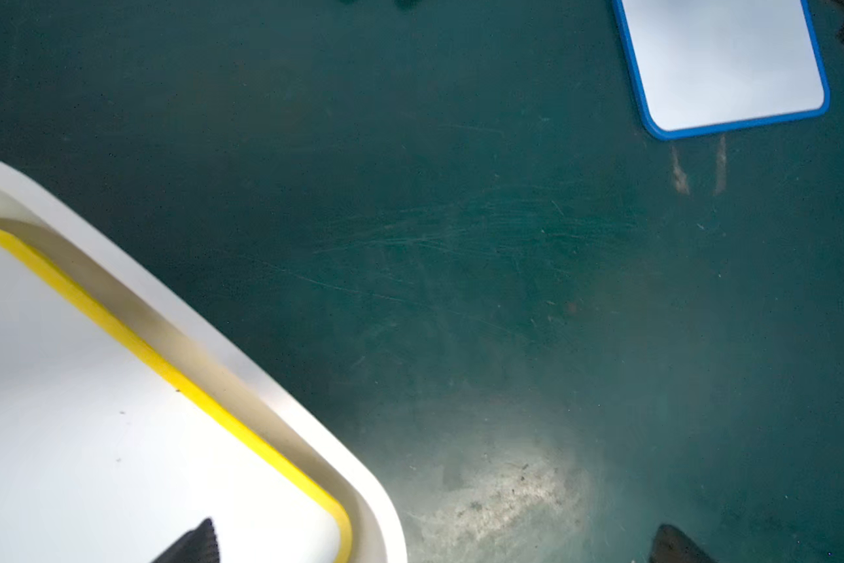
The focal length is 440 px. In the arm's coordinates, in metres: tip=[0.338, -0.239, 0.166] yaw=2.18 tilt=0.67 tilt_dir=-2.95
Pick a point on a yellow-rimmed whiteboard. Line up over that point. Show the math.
Yellow-rimmed whiteboard: pixel (21, 454)
Spot straight below the gripper: (346, 409)
Offset right in the image ≈ -0.143 m
Offset up in the image ≈ -0.010 m
Image right, in the arm's axes = (cos(yaw), sin(yaw)) = (cos(2.18), sin(2.18)) = (-0.572, 0.820)
Image up, in the arm's axes = (-sin(yaw), cos(yaw)) = (-0.820, -0.572)
Move = offset right × image right + offset up × image up = -0.143 × (-0.572, 0.820) + (-0.010) × (-0.820, -0.572) = (0.090, -0.112) m
Goal = tip + move = (0.338, -0.239) + (0.090, -0.112) = (0.428, -0.351) m
Length of the move = √(0.090² + (-0.112)²) = 0.144 m
Lined up before moving (within 0.02 m)? 0.144 ≥ 0.02, so no
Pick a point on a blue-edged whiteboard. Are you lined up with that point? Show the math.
Blue-edged whiteboard: pixel (719, 36)
Spot straight below the gripper: (346, 409)
Offset right in the image ≈ 0.290 m
Offset up in the image ≈ 0.261 m
Image right, in the arm's axes = (cos(yaw), sin(yaw)) = (cos(2.18), sin(2.18)) = (-0.572, 0.820)
Image up, in the arm's axes = (-sin(yaw), cos(yaw)) = (-0.820, -0.572)
Move = offset right × image right + offset up × image up = 0.290 × (-0.572, 0.820) + 0.261 × (-0.820, -0.572) = (-0.380, 0.089) m
Goal = tip + move = (0.338, -0.239) + (-0.380, 0.089) = (-0.042, -0.150) m
Length of the move = √((-0.380)² + 0.089²) = 0.390 m
Lined up (within 0.02 m)? 0.390 ≥ 0.02, so no
